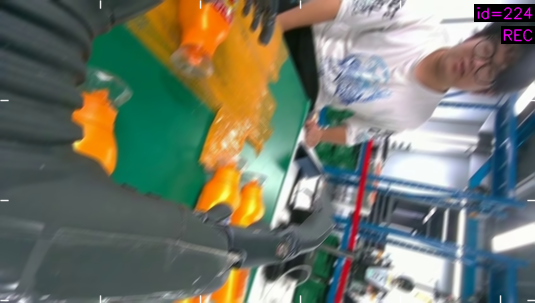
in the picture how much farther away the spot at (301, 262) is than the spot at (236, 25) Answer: about 386 millimeters
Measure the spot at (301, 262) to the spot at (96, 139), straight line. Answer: about 811 millimeters
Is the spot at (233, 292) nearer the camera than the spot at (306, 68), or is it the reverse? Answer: the spot at (233, 292)
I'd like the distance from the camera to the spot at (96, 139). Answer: about 268 millimeters
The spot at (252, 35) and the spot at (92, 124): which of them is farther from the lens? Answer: the spot at (252, 35)
